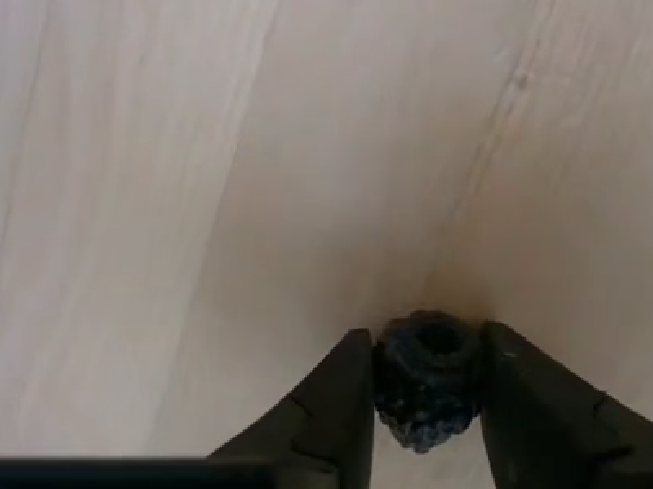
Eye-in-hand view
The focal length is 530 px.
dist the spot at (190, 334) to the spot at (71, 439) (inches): 1.6
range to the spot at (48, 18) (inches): 4.0
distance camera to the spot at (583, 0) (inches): 3.2
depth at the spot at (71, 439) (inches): 4.7
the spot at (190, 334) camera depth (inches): 4.3
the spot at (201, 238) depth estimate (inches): 4.1
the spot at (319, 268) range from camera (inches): 3.9
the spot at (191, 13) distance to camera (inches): 3.8
